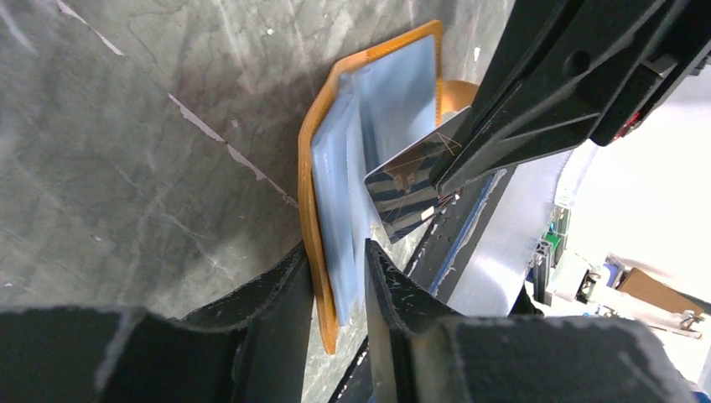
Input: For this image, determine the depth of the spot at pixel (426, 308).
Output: 7.8cm
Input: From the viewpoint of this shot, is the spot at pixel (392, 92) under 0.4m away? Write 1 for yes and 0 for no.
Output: 1
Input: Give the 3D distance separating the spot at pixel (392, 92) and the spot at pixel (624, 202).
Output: 175.7cm
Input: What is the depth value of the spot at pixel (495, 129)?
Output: 15.8cm
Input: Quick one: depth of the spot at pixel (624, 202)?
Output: 153.3cm
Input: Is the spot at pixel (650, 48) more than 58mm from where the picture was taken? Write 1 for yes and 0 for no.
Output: 1
